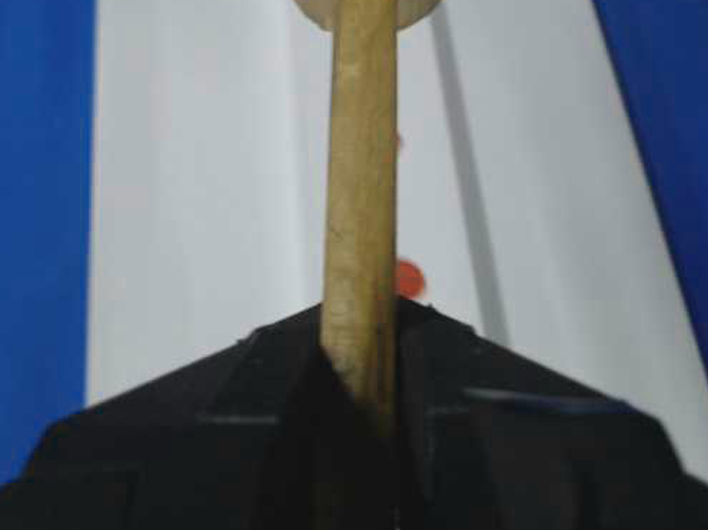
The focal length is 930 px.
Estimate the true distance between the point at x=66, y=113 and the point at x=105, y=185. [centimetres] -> 3.8 cm
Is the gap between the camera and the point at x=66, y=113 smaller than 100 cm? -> yes
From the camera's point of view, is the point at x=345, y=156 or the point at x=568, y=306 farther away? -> the point at x=568, y=306
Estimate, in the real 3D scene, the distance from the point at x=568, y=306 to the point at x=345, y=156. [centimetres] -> 25.6 cm
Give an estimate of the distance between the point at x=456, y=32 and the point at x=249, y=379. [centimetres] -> 36.1 cm
